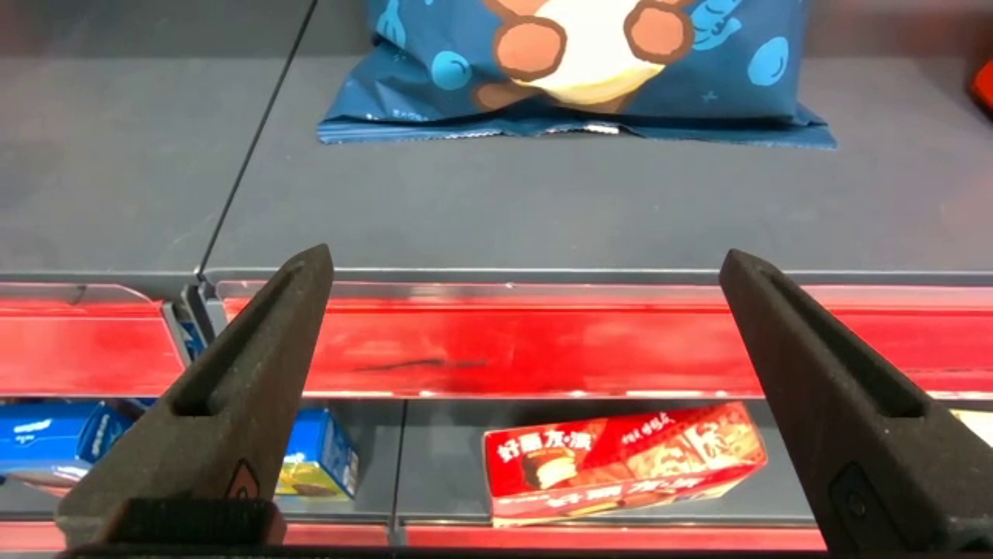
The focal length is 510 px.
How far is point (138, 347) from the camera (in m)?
0.181
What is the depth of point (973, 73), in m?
0.244
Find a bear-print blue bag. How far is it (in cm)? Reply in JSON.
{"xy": [657, 69], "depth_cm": 17.9}
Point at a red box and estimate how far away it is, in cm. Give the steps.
Location: (577, 468)
Edges: (489, 480), (763, 447)
Size in the image = √((763 − 489)² + (480 − 447)²) = 276 px
True size ≈ 24.0 cm
Distance from the camera = focal length × true size ÷ size in the image = 510 × 24.0 ÷ 276 = 44.3 cm
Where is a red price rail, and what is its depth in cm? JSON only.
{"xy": [419, 340], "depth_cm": 17.7}
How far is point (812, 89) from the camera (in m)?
0.236
